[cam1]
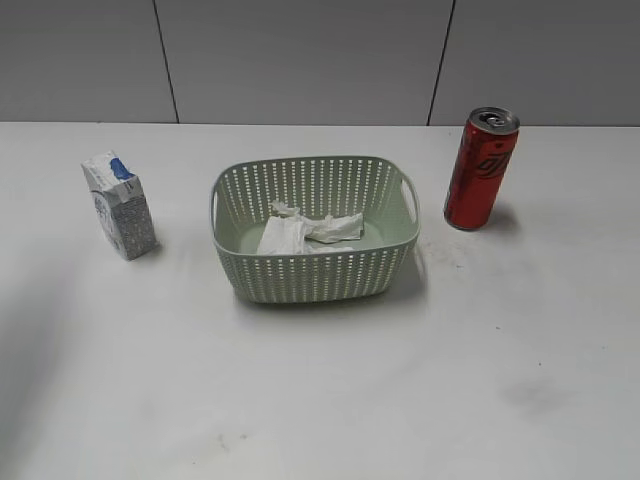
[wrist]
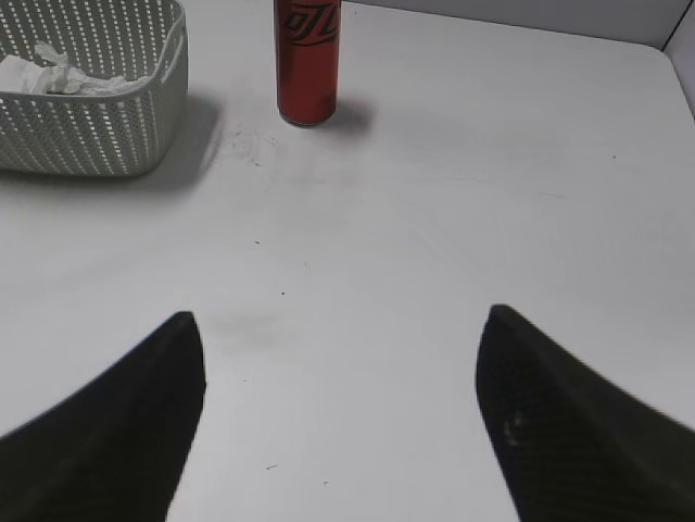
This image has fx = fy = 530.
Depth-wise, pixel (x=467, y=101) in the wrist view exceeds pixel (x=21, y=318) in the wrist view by 0.18 m.
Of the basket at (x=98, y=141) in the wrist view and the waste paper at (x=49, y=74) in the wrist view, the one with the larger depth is the waste paper.
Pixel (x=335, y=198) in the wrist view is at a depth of 0.43 m.
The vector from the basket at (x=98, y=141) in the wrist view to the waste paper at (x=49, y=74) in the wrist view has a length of 0.14 m.
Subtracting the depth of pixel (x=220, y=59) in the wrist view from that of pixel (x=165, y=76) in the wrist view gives -0.16 m.
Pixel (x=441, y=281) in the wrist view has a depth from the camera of 0.39 m.
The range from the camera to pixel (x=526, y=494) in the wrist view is 0.10 m.
